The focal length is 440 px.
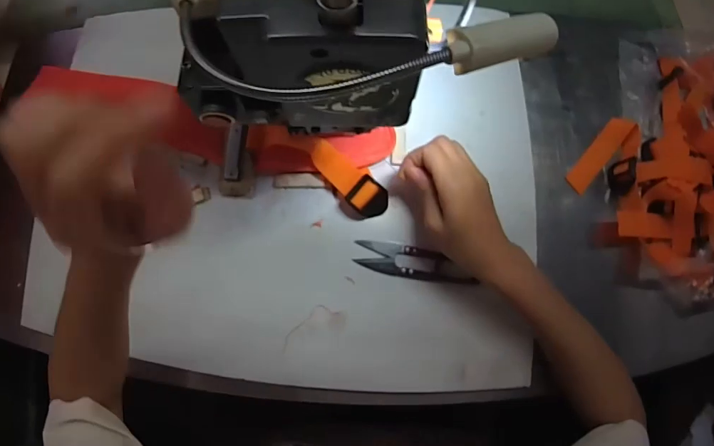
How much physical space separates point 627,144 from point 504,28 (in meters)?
0.317

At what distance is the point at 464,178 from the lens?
0.344 m

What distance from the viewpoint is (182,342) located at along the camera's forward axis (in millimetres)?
384

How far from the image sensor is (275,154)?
0.407m

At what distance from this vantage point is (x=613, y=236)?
0.395m

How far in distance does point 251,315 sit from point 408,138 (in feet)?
0.737

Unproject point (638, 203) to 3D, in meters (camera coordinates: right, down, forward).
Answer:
(0.301, -0.007, 0.397)

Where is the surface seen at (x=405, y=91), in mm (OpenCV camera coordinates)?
(29, -75, 245)

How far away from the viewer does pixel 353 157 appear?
1.325ft

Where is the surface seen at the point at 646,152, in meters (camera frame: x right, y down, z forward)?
(0.332, -0.062, 0.414)

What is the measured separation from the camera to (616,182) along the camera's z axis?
1.350 feet

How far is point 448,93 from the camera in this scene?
426mm

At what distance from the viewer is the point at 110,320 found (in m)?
0.252

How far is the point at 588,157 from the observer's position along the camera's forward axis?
425mm
